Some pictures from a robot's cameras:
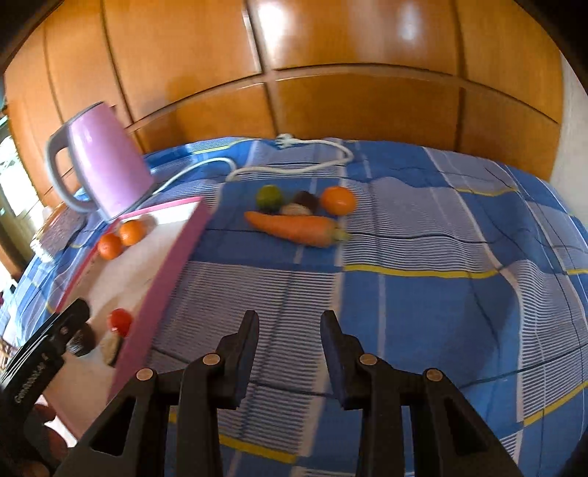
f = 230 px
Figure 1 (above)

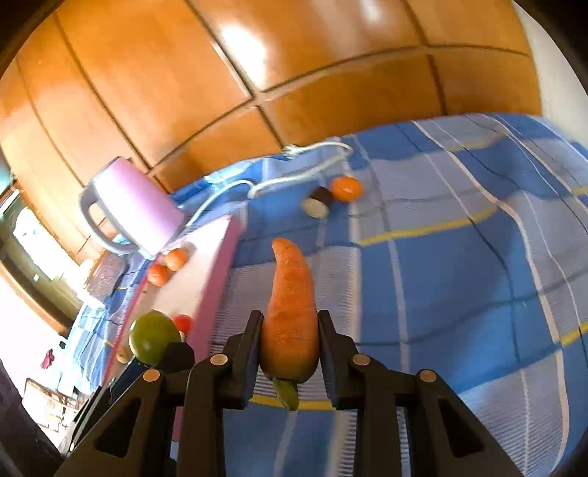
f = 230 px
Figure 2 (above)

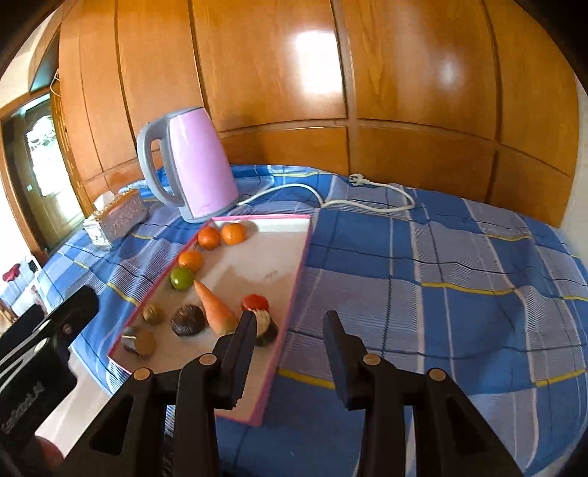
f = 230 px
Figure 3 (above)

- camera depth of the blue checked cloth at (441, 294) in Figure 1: 6.3 in.
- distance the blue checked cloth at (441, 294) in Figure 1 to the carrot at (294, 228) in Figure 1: 5.9 in.
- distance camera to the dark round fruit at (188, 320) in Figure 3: 8.8 in.
